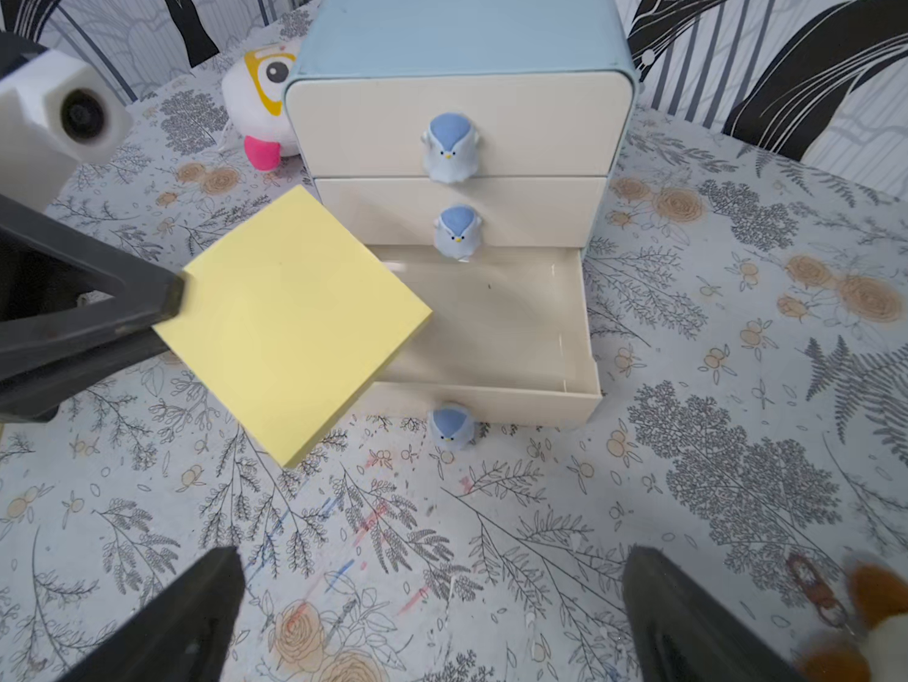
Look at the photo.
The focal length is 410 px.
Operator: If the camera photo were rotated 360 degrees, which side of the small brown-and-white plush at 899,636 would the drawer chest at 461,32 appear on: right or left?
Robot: Left
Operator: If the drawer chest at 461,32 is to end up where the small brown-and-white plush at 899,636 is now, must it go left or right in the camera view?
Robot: Right
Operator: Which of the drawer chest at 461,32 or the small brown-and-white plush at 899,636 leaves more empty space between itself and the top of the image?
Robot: The small brown-and-white plush
